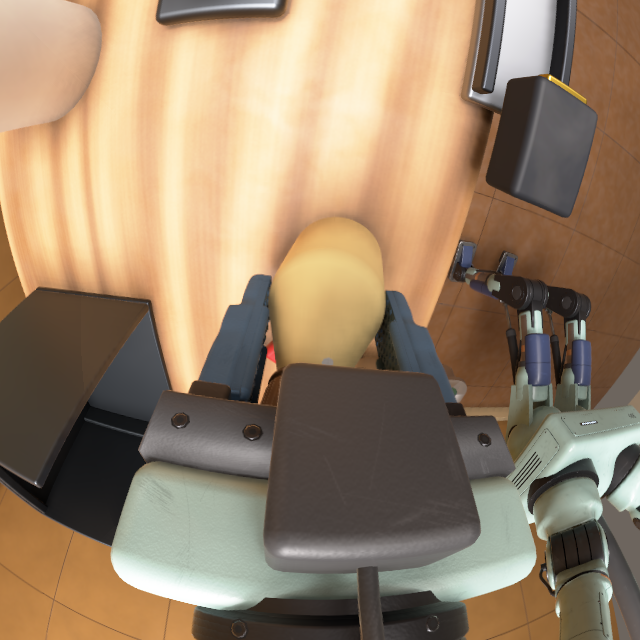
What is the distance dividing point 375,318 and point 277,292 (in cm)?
4.2

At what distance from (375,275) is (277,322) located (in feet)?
0.159

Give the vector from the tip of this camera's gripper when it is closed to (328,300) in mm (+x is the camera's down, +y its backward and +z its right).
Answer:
(1, 47, 0)

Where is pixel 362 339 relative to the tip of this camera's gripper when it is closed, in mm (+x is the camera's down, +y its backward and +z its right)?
(15, 43, 13)

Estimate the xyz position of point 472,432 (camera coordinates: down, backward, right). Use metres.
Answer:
(0.031, -0.072, 0.042)

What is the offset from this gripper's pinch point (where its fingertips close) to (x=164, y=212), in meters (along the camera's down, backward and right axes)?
(-0.063, -0.016, -0.105)

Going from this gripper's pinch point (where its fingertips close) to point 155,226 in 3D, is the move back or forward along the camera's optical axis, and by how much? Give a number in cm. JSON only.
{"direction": "forward", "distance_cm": 2.1}

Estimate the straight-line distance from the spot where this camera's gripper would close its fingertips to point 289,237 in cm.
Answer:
5.7

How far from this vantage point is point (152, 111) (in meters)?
0.134

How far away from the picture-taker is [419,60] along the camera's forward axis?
119 millimetres

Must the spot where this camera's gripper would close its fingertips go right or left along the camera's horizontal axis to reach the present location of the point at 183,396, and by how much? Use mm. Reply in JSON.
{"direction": "left", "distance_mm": 37}

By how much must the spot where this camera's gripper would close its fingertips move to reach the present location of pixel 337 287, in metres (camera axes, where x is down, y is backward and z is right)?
(-0.005, 0.042, 0.004)

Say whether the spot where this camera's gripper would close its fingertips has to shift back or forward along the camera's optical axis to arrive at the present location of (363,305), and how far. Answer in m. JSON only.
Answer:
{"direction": "back", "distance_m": 0.040}

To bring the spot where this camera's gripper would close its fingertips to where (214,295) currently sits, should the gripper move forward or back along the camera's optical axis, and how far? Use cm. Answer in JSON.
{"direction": "forward", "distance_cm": 5.3}

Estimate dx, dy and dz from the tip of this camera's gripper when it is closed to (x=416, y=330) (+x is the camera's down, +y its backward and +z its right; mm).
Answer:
(12, 34, 38)

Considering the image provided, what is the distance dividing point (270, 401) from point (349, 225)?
0.112 m

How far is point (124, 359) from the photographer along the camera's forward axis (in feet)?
0.801

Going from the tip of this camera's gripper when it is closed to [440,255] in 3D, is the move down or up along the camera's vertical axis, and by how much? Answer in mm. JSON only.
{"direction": "up", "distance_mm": 36}

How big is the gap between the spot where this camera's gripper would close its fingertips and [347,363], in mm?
58

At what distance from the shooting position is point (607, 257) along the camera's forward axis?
955 mm
